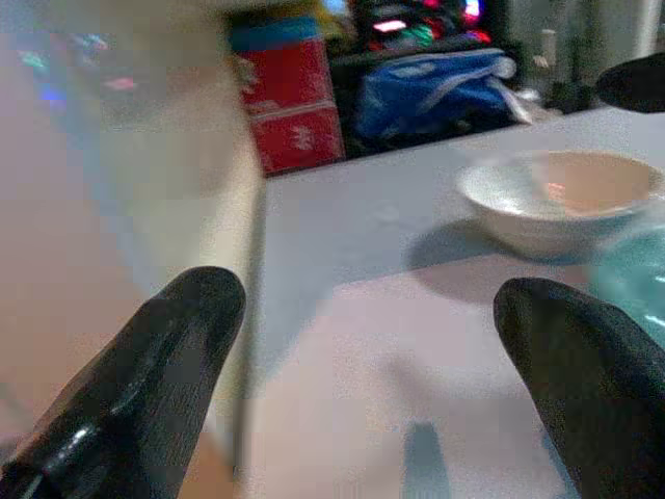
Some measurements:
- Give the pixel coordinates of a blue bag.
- <436, 87>
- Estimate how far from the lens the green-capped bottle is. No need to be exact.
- I can't see the green-capped bottle here.
